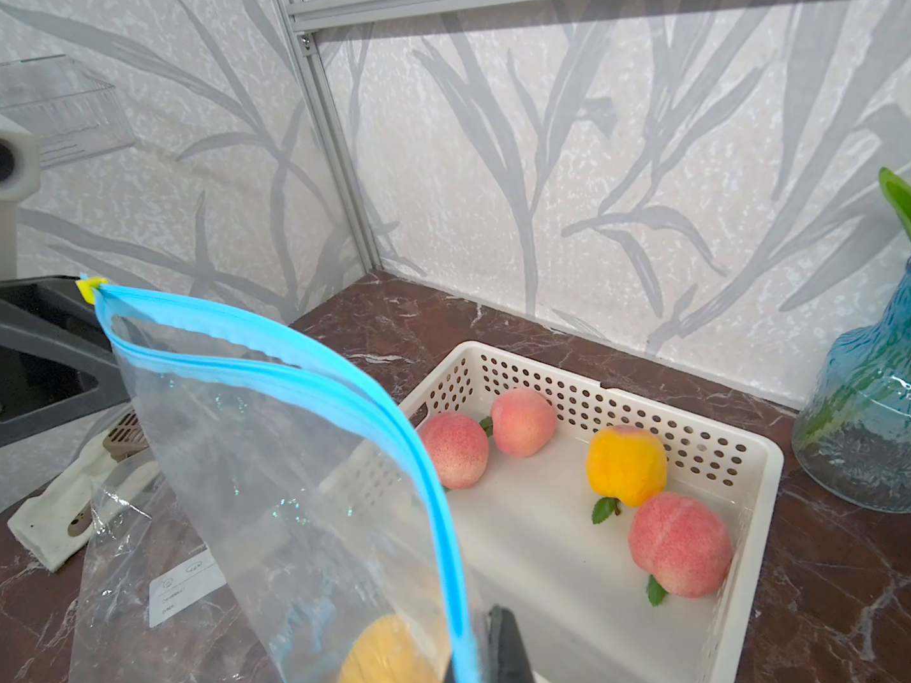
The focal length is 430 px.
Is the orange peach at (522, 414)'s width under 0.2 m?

yes

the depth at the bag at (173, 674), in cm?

38 cm

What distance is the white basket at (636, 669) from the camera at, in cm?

33 cm

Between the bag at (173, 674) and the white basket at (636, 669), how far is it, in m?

0.40 m

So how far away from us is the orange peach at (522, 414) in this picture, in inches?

18 in

